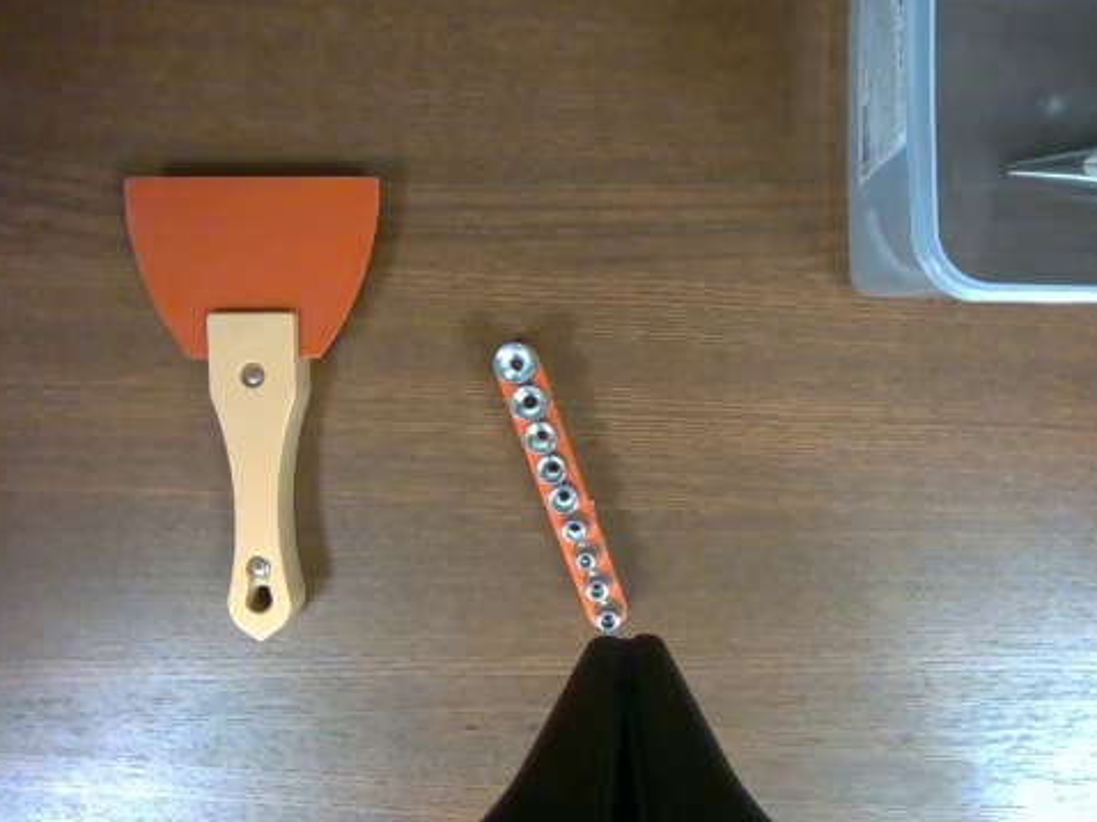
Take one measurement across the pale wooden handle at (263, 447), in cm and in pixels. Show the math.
True span ≈ 12.4 cm
Endpoints: (255, 313), (275, 629)
Apparent span = √((275 − 255)² + (629 − 313)²) = 317 px
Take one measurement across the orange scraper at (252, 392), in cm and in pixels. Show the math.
True span ≈ 17.9 cm
Endpoints: (252, 177), (252, 634)
Apparent span = 634 − 177 = 457 px
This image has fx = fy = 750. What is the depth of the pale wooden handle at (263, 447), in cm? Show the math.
Distance = focal length × true span ÷ apparent span = 750 × 12.4 ÷ 317 = 29.3 cm
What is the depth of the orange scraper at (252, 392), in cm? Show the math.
Distance = focal length × true span ÷ apparent span = 750 × 17.9 ÷ 457 = 29.4 cm
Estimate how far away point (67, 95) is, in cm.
29.8
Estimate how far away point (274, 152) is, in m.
0.30
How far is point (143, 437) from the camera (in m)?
0.30
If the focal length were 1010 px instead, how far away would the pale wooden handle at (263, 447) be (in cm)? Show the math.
Distance = focal length × true span ÷ apparent span = 1010 × 12.4 ÷ 317 = 39.5 cm
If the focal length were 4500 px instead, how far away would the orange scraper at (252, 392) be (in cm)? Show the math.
Distance = focal length × true span ÷ apparent span = 4500 × 17.9 ÷ 457 = 176.3 cm
